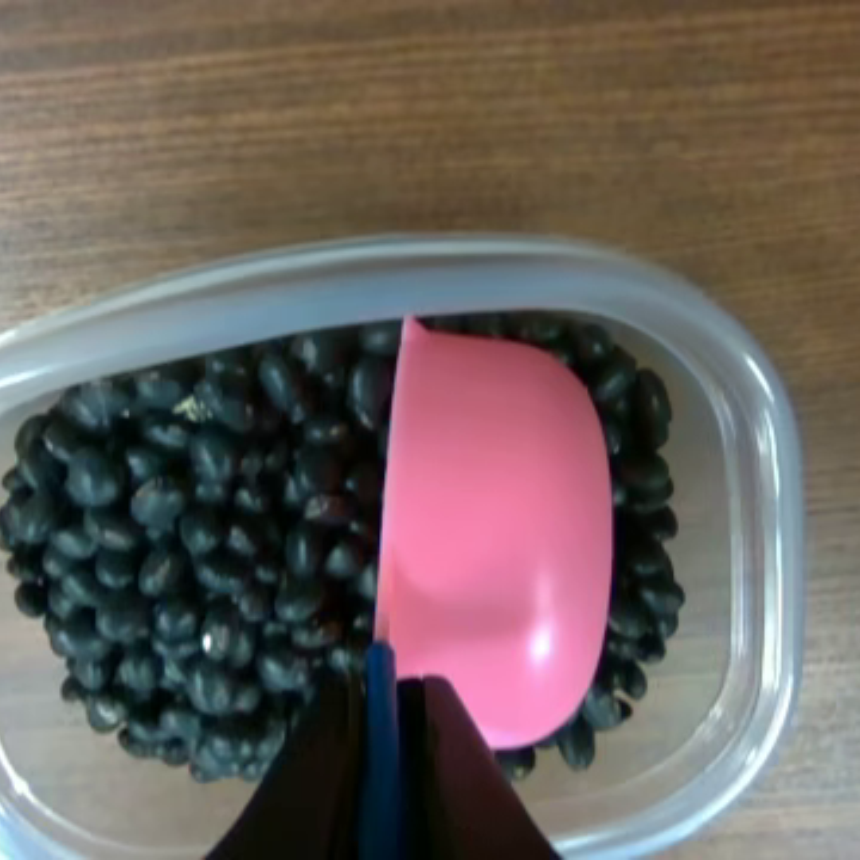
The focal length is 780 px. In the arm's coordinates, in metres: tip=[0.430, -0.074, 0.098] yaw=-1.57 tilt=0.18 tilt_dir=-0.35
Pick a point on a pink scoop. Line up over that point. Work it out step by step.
Pink scoop: at (500, 510)
Where the gripper would land: (379, 617)
Error right in the image ≈ 0.018 m
Error up in the image ≈ 0.016 m
Image right, in the arm's axes = (cos(yaw), sin(yaw)) = (cos(-1.57), sin(-1.57)) = (0.001, -1.000)
Image up, in the arm's axes = (-sin(yaw), cos(yaw)) = (1.000, 0.001)
Move = error right * image right + error up * image up = 0.018 * (0.001, -1.000) + 0.016 * (1.000, 0.001) = (0.016, -0.018) m
New position = tip + move = (0.430, -0.074) + (0.016, -0.018) = (0.446, -0.092) m
Length of the move = sqrt(0.016^2 + (-0.018)^2) = 0.024 m
Lined up to begin with (within 0.02 m)? 0.024 >= 0.02, so no
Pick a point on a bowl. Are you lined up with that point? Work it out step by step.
Bowl: at (48, 768)
Where the gripper would land: (379, 617)
Error right in the image ≈ -0.093 m
Error up in the image ≈ -0.095 m
Image right, in the arm's axes = (cos(yaw), sin(yaw)) = (cos(-1.57), sin(-1.57)) = (0.001, -1.000)
Image up, in the arm's axes = (-sin(yaw), cos(yaw)) = (1.000, 0.001)
Move = error right * image right + error up * image up = -0.093 * (0.001, -1.000) + (-0.095) * (1.000, 0.001) = (-0.095, 0.093) m
New position = tip + move = (0.430, -0.074) + (-0.095, 0.093) = (0.335, 0.019) m
Length of the move = sqrt((-0.095)^2 + 0.093^2) = 0.133 m
Lined up (within 0.02 m)? 0.133 >= 0.02, so no
